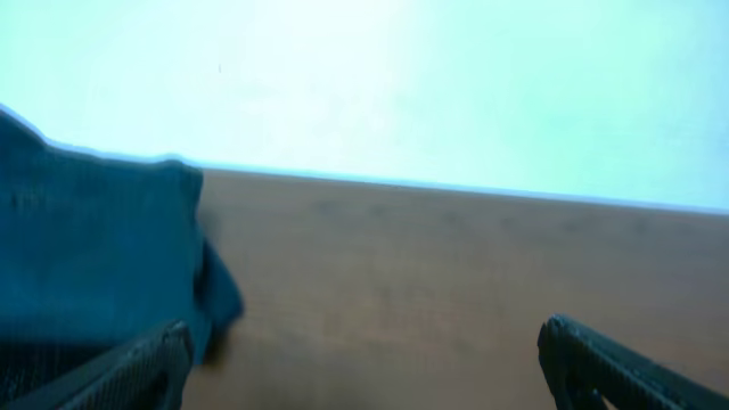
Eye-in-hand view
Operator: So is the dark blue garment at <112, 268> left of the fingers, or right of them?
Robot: From what I can see, left.
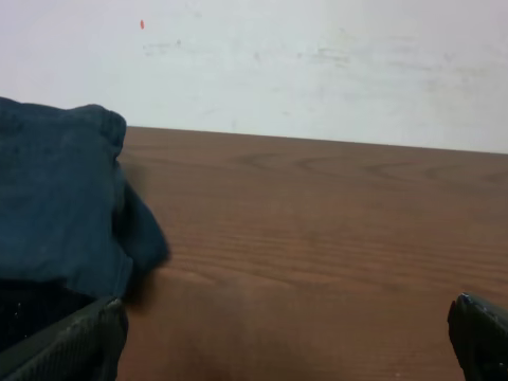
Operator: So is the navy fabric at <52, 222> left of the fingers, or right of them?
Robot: From what I can see, left.
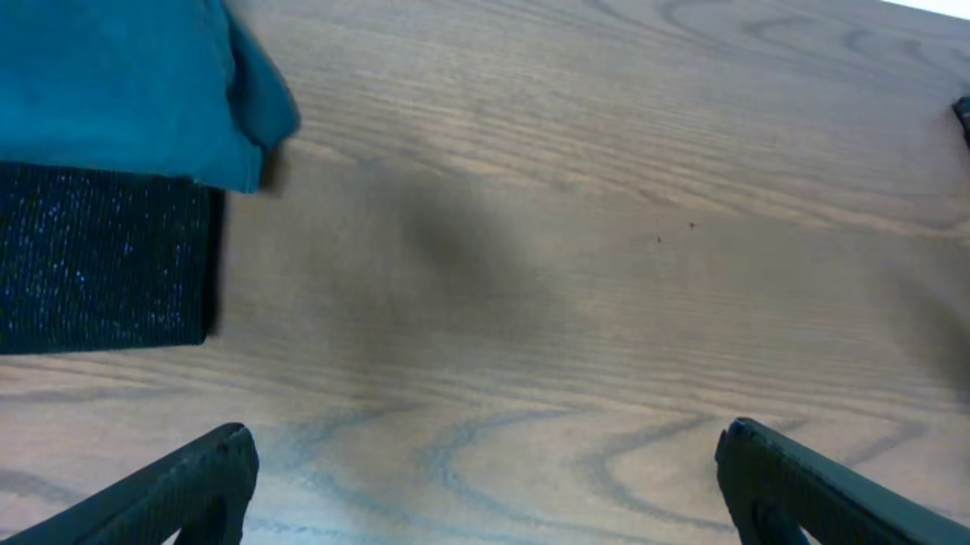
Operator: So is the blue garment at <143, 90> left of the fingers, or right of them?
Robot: From what I can see, left.
